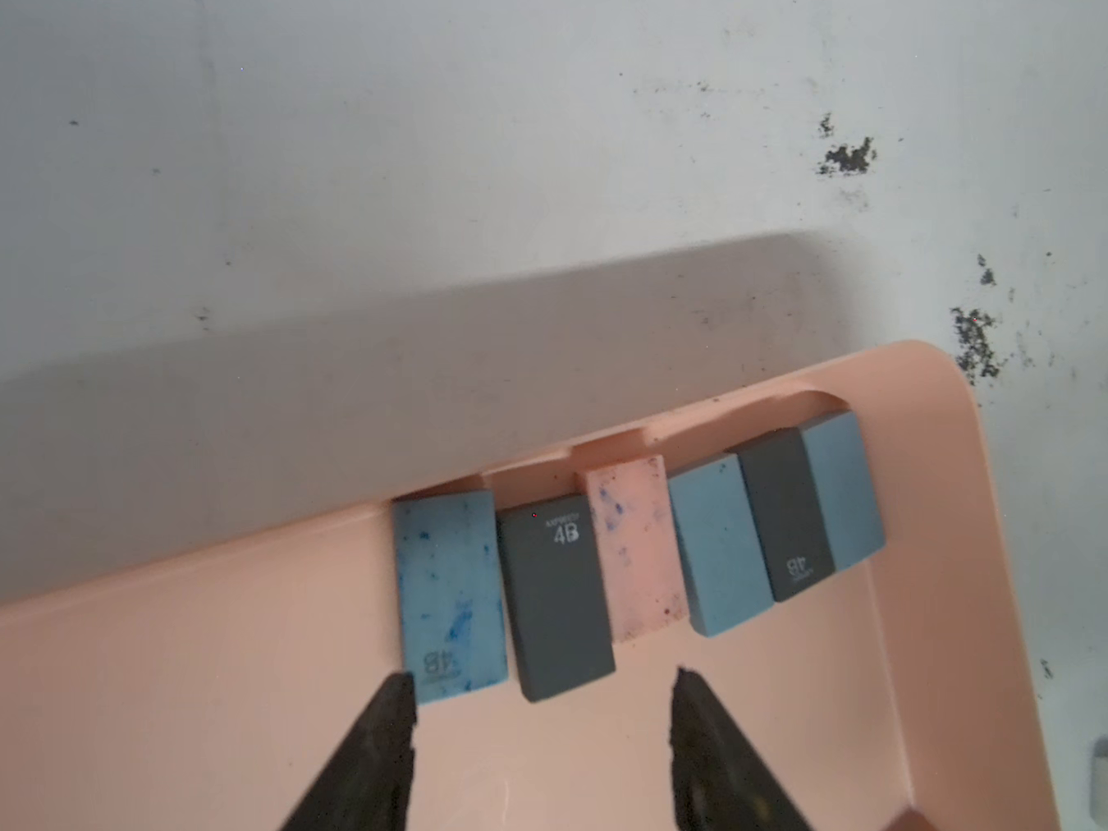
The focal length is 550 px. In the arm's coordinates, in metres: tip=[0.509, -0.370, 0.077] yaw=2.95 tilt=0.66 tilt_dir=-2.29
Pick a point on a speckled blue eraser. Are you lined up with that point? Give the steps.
Speckled blue eraser: at (447, 555)
Going straight down, the gripper lands at: (476, 624)
Error right in the image ≈ -0.007 m
Error up in the image ≈ 0.016 m
Image right, in the arm's axes = (cos(yaw), sin(yaw)) = (cos(2.95), sin(2.95)) = (-0.982, 0.190)
Image up, in the arm's axes = (-sin(yaw), cos(yaw)) = (-0.190, -0.982)
Move = error right × image right + error up × image up = -0.007 × (-0.982, 0.190) + 0.016 × (-0.190, -0.982) = (0.004, -0.017) m
New position = tip + move = (0.509, -0.370) + (0.004, -0.017) = (0.513, -0.387) m
Distance to move = √(0.004² + (-0.017)²) = 0.017 m
Lined up (within 0.02 m)? 0.017 < 0.02, so yes
